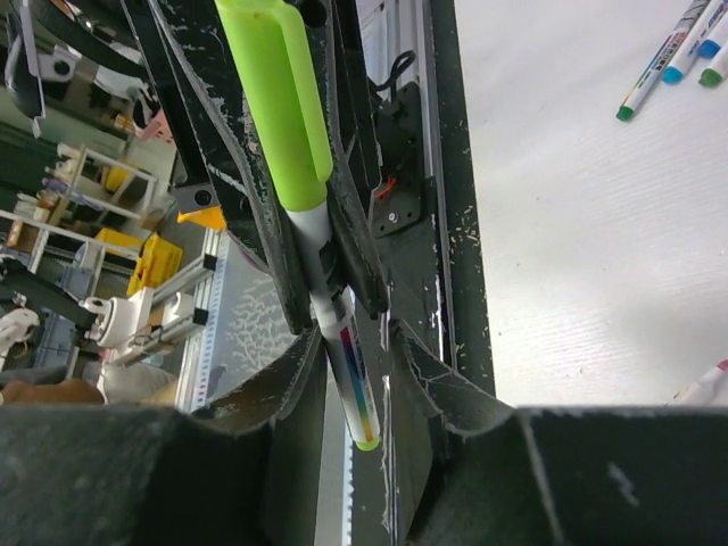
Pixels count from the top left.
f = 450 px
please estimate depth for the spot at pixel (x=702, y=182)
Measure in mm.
288 mm
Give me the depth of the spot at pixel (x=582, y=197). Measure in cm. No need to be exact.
35 cm
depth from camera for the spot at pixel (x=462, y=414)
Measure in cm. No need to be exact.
7 cm
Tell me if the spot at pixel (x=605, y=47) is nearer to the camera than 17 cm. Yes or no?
no
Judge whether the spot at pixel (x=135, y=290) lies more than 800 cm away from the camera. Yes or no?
no
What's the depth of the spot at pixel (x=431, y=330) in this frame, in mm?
416 mm
